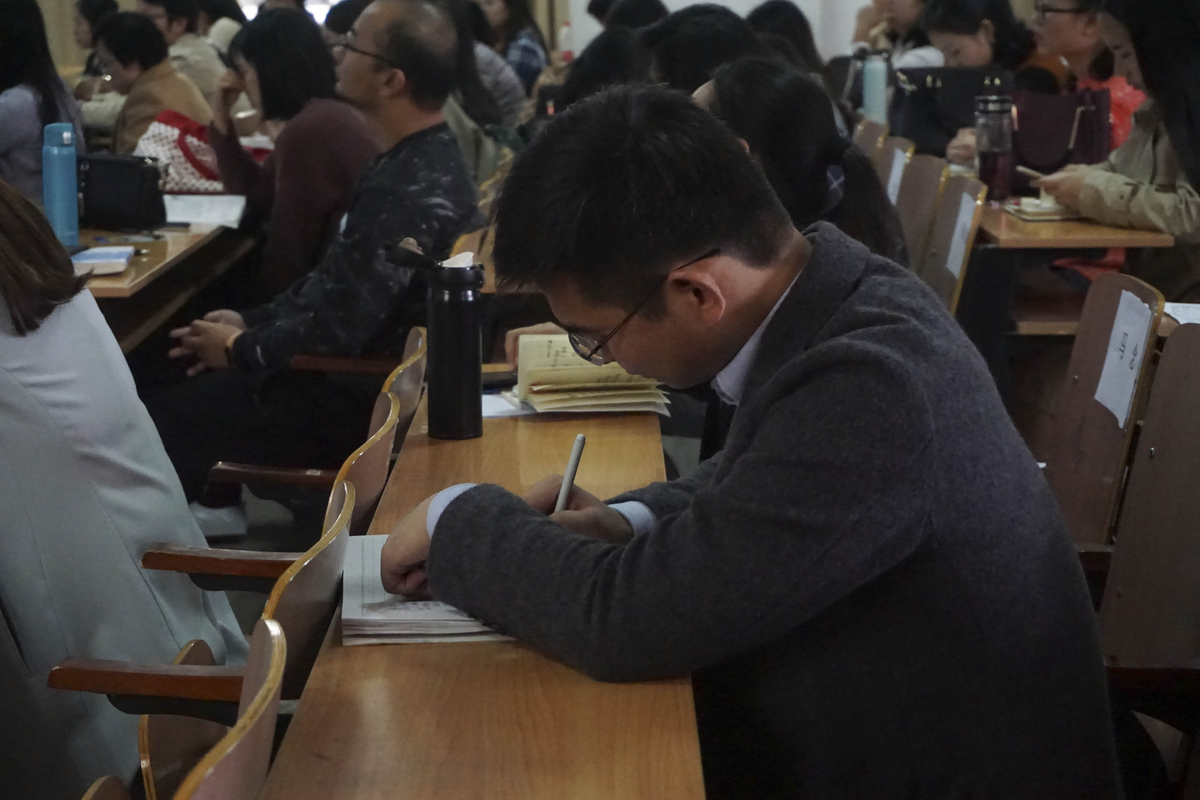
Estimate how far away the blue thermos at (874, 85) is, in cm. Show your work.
Edges: (876, 54), (874, 122)
Actual size across the line of sight ~ 19.5 cm
Size in pixels = sqrt((876 - 874)**2 + (122 - 54)**2) = 68 px
Focal length ~ 2500 px
Depth = focal length * actual size / size in pixels = 2500 * 19.5 / 68 = 716.9 cm
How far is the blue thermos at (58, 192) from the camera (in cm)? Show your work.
Edges: (59, 122), (63, 245)
Actual size across the line of sight ~ 26.6 cm
Size in pixels = sqrt((63 - 59)**2 + (245 - 122)**2) = 123 px
Depth = focal length * actual size / size in pixels = 2500 * 26.6 / 123 = 540.7 cm
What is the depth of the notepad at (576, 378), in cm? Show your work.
Edges: (515, 394), (665, 396)
Actual size across the line of sight ~ 20.7 cm
Size in pixels = sqrt((665 - 515)**2 + (396 - 394)**2) = 150 px
Depth = focal length * actual size / size in pixels = 2500 * 20.7 / 150 = 345.0 cm
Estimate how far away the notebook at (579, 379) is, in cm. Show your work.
Edges: (515, 391), (663, 393)
Actual size across the line of sight ~ 20.3 cm
Size in pixels = sqrt((663 - 515)**2 + (393 - 391)**2) = 148 px
Depth = focal length * actual size / size in pixels = 2500 * 20.3 / 148 = 342.9 cm
